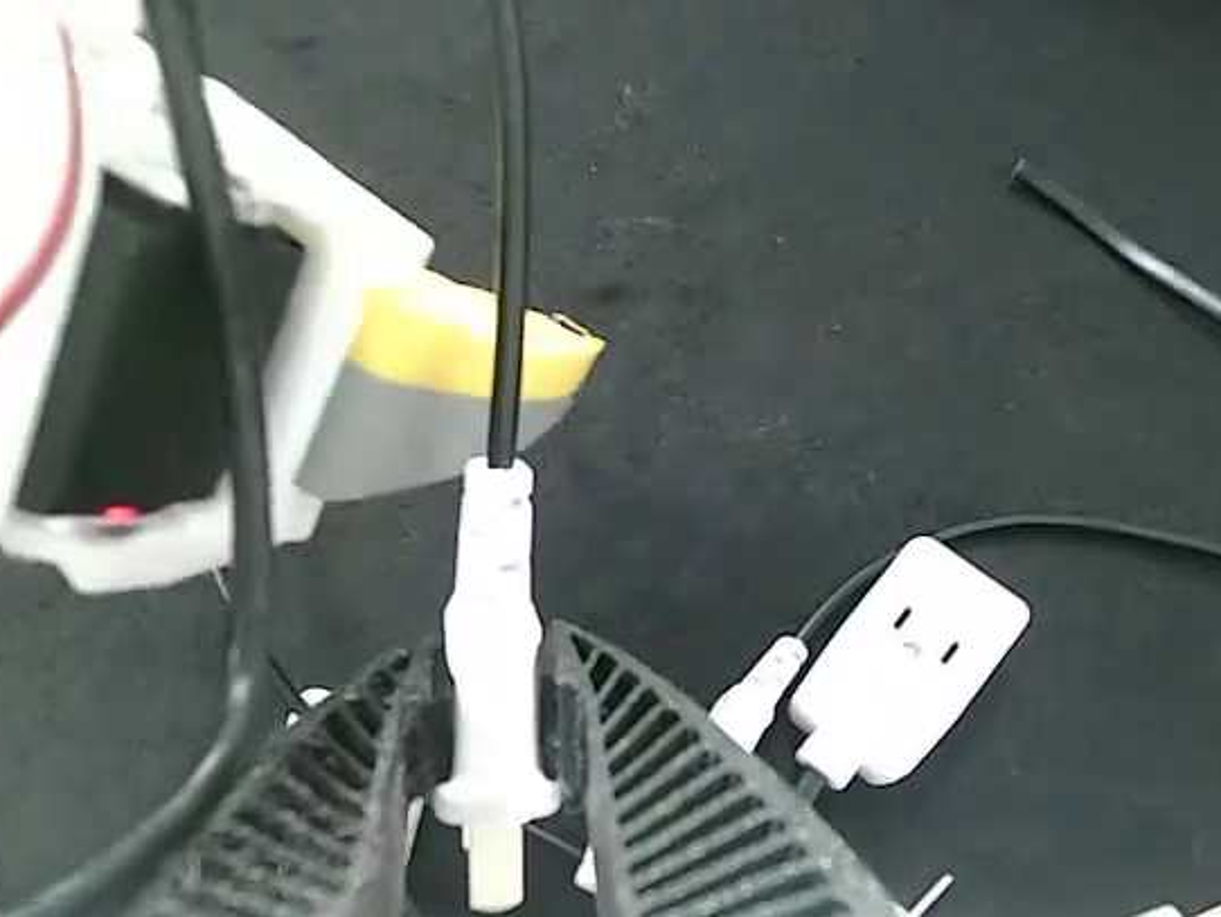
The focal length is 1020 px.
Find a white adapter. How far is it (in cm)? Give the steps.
Pixel: (936, 625)
Endpoints: (823, 774), (977, 569)
Size in the image = √((977 - 823)² + (774 - 569)²) = 256 px
Actual size ≈ 5.7 cm
Depth = focal length · actual size / size in the image = 1020 · 5.7 / 256 = 22.7 cm
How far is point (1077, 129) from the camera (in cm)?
30.5
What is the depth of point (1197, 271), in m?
0.28
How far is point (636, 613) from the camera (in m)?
0.24
